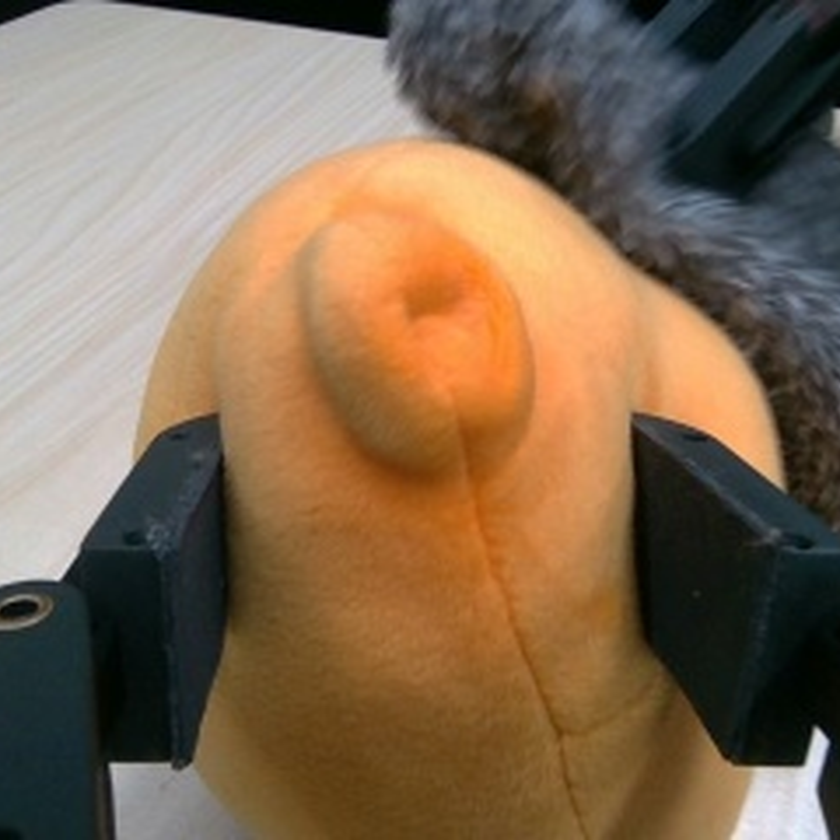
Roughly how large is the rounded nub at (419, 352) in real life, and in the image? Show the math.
Real size ≈ 2.7 cm
Edge pixels: (396, 214), (438, 466)
Size in the image = sqrt((438 - 396)^2 + (466 - 214)^2) = 255 px
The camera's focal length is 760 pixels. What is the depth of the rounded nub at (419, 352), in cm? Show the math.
Distance from the camera = focal length * real size / size in the image = 760 * 2.7 / 255 = 8.0 cm
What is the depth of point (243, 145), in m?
0.372
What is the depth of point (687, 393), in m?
0.098
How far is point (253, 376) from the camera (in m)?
0.085
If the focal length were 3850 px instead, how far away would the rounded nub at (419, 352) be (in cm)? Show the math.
Distance from the camera = focal length * real size / size in the image = 3850 * 2.7 / 255 = 40.8 cm
